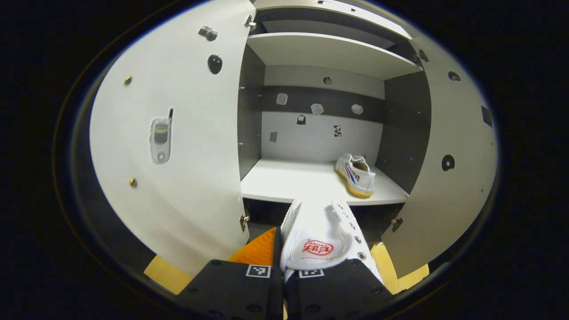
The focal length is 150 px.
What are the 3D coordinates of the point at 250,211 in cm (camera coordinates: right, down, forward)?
(-11.3, 18.8, 43.3)

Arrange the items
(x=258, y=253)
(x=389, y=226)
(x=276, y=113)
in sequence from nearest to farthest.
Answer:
(x=258, y=253) < (x=389, y=226) < (x=276, y=113)

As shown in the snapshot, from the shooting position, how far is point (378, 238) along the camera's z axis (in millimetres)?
333

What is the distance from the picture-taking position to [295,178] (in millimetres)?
407

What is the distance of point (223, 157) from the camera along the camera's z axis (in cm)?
22.6

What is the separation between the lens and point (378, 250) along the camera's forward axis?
1.238ft

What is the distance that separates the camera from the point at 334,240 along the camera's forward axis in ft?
0.29

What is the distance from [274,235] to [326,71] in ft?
1.92

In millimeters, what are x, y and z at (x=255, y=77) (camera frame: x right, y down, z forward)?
(-89, -290, 359)

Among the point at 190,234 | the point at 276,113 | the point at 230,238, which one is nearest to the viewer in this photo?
the point at 190,234

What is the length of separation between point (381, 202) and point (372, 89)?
1.594 ft

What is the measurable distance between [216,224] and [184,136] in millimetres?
173

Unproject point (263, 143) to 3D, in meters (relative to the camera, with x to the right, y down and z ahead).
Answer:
(-0.083, -0.078, 0.553)

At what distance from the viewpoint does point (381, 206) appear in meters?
0.39

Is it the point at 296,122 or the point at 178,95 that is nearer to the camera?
the point at 178,95

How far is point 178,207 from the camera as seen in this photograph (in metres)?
0.12

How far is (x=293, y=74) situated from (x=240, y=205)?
0.53 m

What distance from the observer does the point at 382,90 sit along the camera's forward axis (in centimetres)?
41.4

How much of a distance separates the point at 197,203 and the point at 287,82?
1.687 feet

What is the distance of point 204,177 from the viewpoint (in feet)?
0.58

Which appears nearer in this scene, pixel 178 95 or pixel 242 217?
pixel 178 95

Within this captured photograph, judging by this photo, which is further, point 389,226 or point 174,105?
point 389,226

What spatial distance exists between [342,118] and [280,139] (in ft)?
0.85
